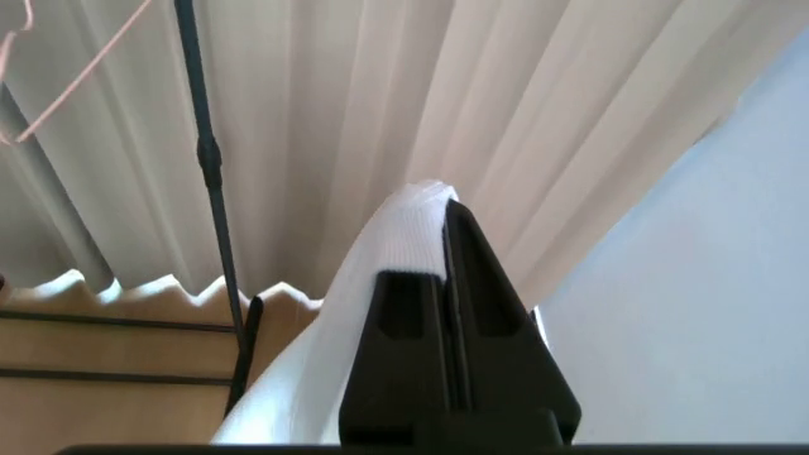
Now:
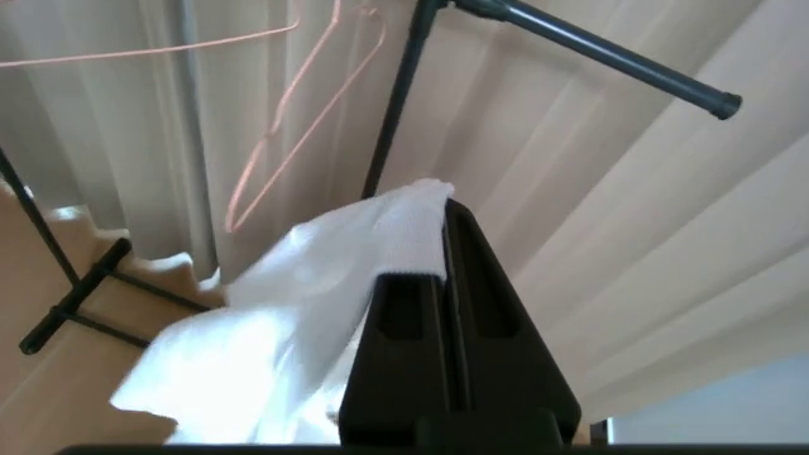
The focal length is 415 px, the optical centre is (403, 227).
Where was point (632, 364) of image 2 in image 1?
[537, 247]
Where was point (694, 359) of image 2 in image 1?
[583, 223]
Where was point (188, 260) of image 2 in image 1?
[79, 276]
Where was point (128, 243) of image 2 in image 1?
[0, 277]
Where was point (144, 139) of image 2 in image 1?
out of view
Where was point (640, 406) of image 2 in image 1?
[556, 286]
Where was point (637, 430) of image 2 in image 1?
[560, 308]
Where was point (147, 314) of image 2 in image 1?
[43, 343]
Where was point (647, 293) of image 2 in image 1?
[521, 168]
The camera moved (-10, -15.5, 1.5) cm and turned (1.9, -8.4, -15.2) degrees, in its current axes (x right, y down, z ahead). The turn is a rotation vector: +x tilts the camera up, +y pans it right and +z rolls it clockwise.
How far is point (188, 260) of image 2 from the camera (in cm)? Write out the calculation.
Match in image 1: (79, 276)
Lens distortion: small
Without the rotation = (79, 276) rotated by (-1.9, 8.4, 15.2) degrees = (164, 213)
Parallax in y = 213 - 260 = -47 px
Pixels from centre = 213 - 227 = -14 px
Depth = (focal length * move down - pixels from centre * move ahead) / parallax = (415 * (-15.5) - (-14) * 1.5) / (-47) = (-6432.5 - (-21)) / (-47) = -6411.5 / (-47) = 136.4 cm
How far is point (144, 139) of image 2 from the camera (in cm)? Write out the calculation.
Match in image 1: out of view, so can't triangulate
Depth ≈ 96.9 cm
